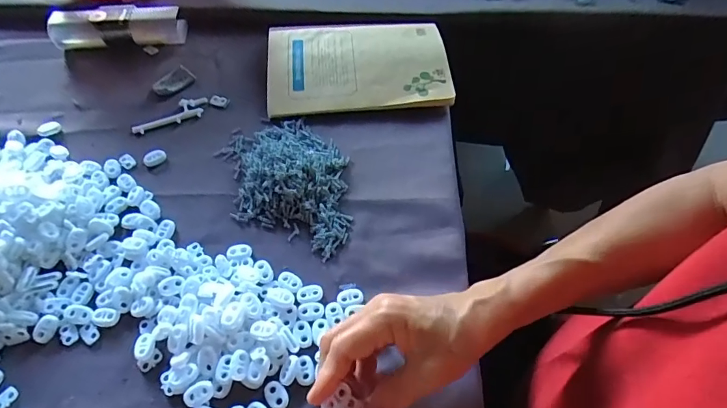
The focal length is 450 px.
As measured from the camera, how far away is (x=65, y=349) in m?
0.37

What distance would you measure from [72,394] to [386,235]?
0.937 feet

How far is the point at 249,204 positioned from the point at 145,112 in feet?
0.63

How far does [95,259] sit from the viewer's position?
16.03 inches

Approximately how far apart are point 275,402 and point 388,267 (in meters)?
0.14

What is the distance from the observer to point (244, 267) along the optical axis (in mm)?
401

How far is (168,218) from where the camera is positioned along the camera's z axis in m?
0.43

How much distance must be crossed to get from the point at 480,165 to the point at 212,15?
26.15 inches

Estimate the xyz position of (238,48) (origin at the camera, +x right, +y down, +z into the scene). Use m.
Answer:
(-0.158, -0.196, 0.567)

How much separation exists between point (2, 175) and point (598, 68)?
2.180 feet

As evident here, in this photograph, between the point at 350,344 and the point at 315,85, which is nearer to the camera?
the point at 350,344

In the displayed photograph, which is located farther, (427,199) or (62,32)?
(62,32)

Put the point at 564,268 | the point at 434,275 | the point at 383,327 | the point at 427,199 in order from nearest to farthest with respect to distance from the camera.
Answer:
the point at 383,327 < the point at 564,268 < the point at 434,275 < the point at 427,199

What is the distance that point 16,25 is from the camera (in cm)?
60.2

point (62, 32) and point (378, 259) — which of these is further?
point (62, 32)

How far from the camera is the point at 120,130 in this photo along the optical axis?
503mm

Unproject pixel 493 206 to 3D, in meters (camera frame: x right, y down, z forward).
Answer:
(0.316, 0.006, 1.096)

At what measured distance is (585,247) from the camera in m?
0.33

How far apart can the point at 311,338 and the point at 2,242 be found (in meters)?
0.28

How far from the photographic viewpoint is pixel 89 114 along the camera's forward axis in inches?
20.39

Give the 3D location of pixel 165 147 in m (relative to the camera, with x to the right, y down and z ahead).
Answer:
(-0.213, -0.061, 0.485)

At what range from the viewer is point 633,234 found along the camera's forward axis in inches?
13.03

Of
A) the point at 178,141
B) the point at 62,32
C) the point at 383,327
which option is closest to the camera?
the point at 383,327
